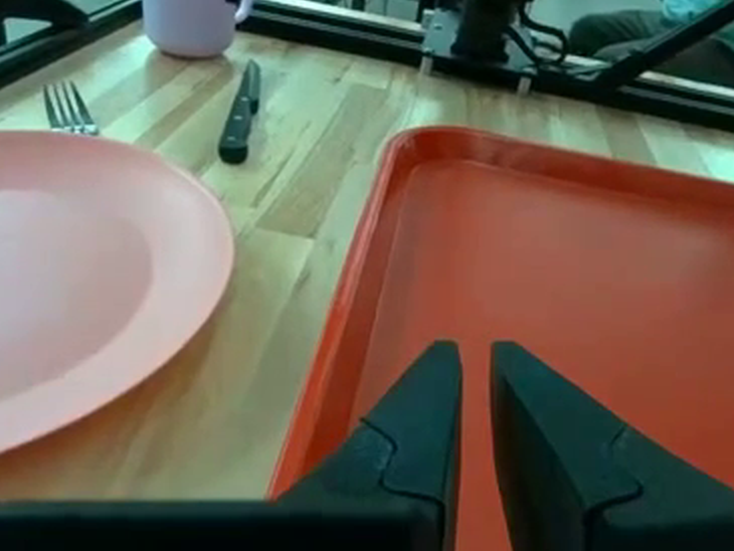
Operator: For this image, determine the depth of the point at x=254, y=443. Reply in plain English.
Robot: In camera coordinates, the point at x=254, y=443 has a depth of 27.8 cm.
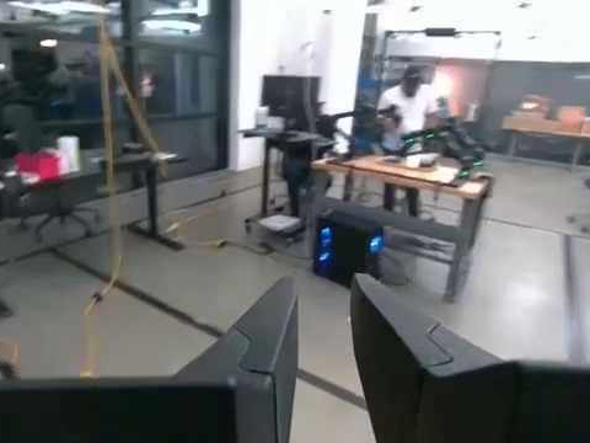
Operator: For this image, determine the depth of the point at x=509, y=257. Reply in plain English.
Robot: In camera coordinates, the point at x=509, y=257 has a depth of 378.1 cm.
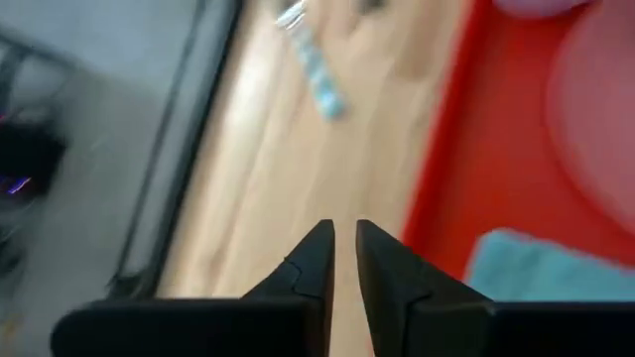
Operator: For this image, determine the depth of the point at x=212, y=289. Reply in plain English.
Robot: In camera coordinates, the point at x=212, y=289 has a depth of 39.9 cm.
